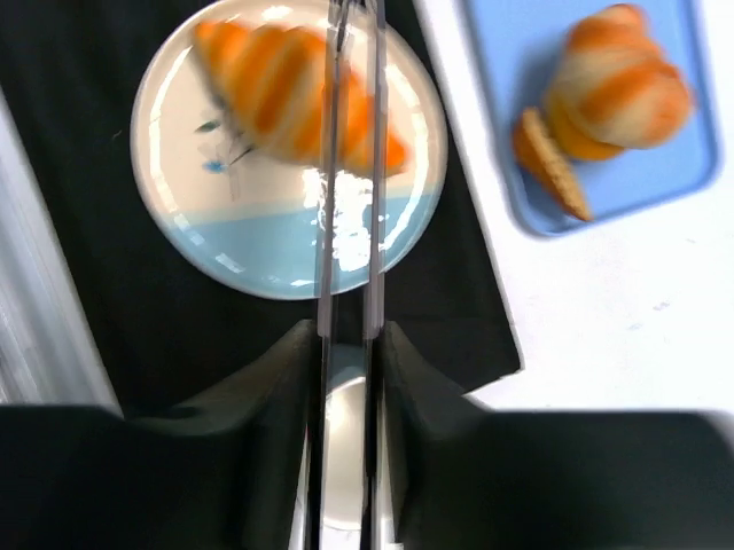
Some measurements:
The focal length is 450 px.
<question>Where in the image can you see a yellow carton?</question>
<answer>I don't see the yellow carton anywhere in the frame.</answer>
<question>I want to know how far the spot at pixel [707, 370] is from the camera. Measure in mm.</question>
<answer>437 mm</answer>
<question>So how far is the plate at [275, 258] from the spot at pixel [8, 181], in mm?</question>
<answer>174 mm</answer>
